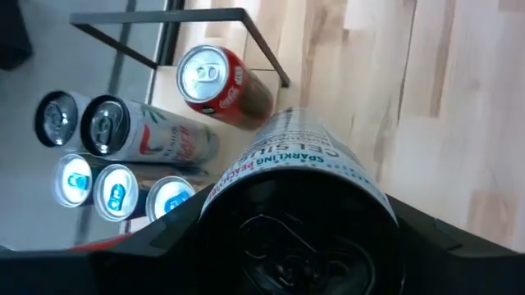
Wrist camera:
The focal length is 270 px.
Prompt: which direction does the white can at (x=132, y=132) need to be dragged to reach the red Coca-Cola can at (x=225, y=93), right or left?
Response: Right

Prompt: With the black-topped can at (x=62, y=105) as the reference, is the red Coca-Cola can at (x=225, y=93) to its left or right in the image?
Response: Right

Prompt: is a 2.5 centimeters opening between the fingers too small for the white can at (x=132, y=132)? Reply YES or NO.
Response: YES

